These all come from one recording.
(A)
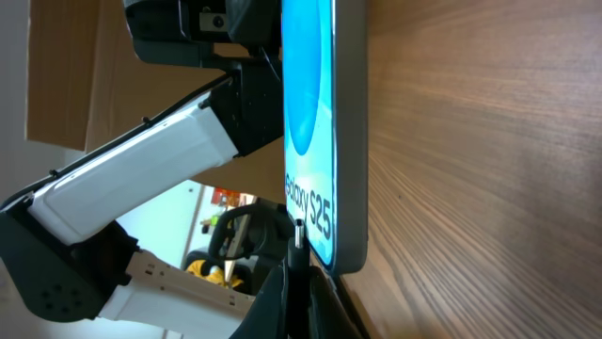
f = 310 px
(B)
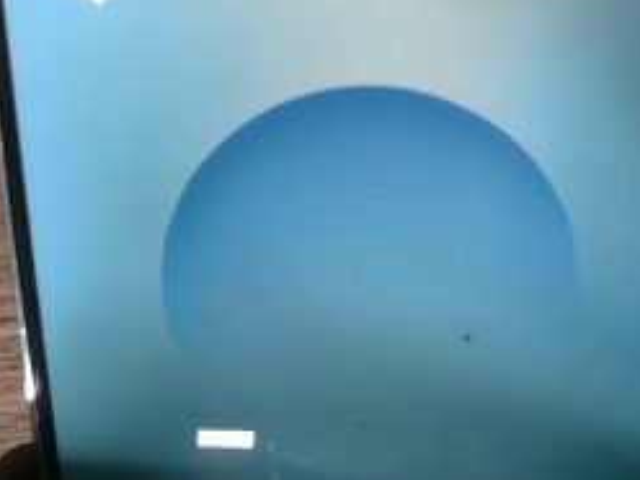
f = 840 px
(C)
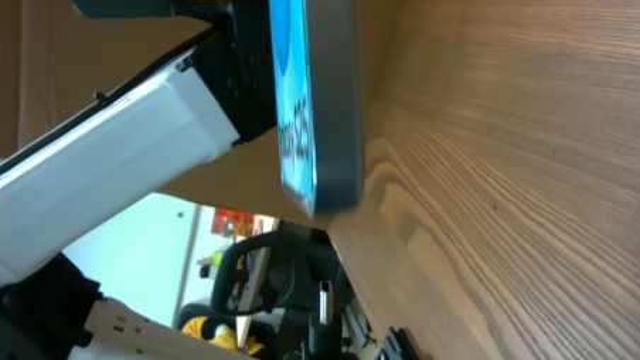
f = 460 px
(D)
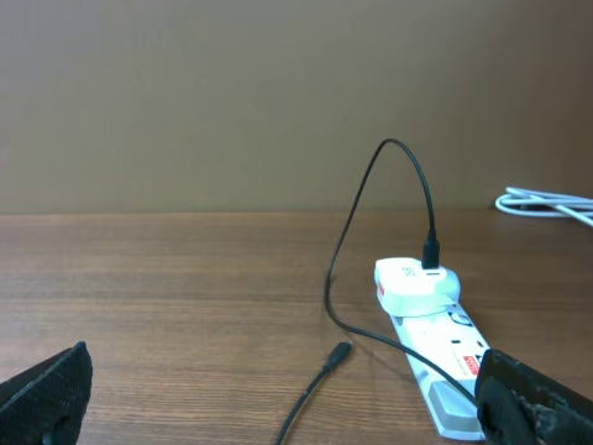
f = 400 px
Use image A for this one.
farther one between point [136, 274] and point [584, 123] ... point [136, 274]
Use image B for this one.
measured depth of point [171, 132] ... 7.4 cm
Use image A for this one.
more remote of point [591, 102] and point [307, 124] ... point [591, 102]
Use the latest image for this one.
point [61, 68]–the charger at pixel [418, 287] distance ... 55.1 cm
